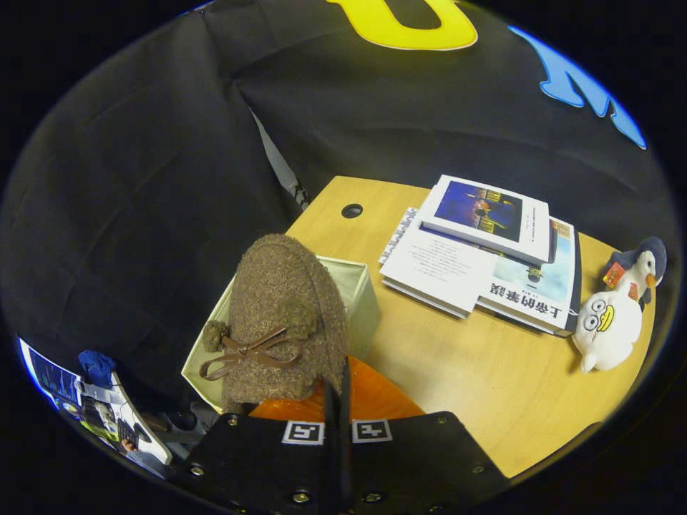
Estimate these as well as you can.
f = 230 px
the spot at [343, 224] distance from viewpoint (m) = 0.603
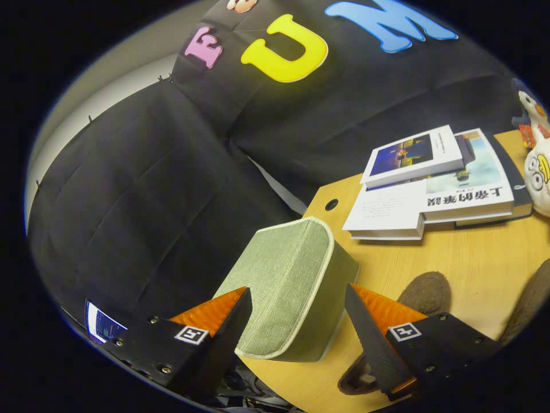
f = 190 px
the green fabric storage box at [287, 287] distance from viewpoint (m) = 0.225
